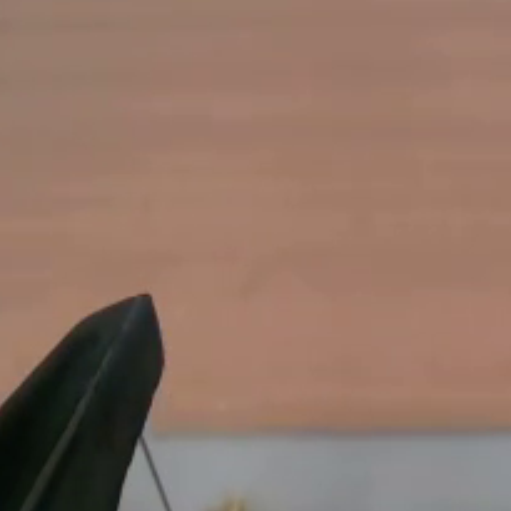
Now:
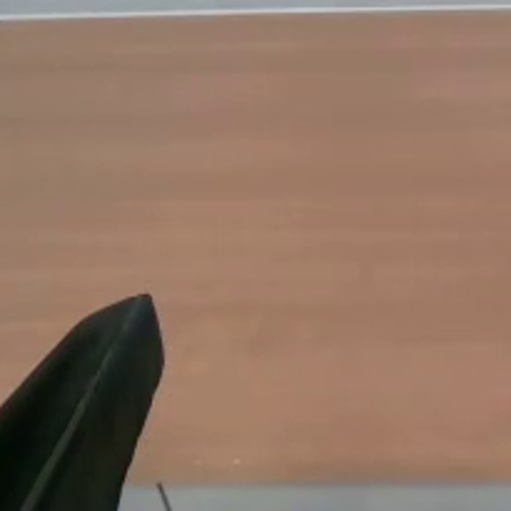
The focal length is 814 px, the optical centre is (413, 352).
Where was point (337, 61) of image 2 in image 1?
[334, 17]
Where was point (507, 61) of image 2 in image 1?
[510, 17]
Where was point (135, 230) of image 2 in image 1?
[121, 180]
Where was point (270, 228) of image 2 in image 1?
[262, 177]
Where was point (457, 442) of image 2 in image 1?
[459, 389]
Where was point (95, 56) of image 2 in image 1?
[84, 13]
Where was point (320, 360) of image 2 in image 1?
[313, 307]
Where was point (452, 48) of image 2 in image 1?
[453, 5]
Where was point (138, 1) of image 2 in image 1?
out of view
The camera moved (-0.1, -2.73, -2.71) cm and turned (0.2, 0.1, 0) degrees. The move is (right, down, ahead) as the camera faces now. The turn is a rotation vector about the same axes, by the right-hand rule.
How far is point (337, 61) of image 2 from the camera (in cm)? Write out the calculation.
Match in image 1: (334, 17)
Lens distortion: small
Corrected for the turn = (334, 17) rotated by (-0.2, -0.1, 0) degrees = (333, 20)
Parallax in y = 20 - 61 = -41 px
Pixels from centre = 20 - 352 = -332 px
Depth = (focal length * move down - pixels from centre * move ahead) / parallax = (814 * (-2.73) - (-332) * (-2.71)) / (-41) = (-2222.22 - 899.72) / (-41) = -3121.94 / (-41) = 76.1 cm
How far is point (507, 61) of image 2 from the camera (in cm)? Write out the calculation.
Match in image 1: (510, 17)
Lens distortion: small
Corrected for the turn = (510, 17) rotated by (-0.2, -0.1, 0) degrees = (508, 20)
Parallax in y = 20 - 61 = -41 px
Pixels from centre = 20 - 352 = -332 px
Depth = (focal length * move down - pixels from centre * move ahead) / parallax = (814 * (-2.73) - (-332) * (-2.71)) / (-41) = (-2222.22 - 899.72) / (-41) = -3121.94 / (-41) = 76.1 cm
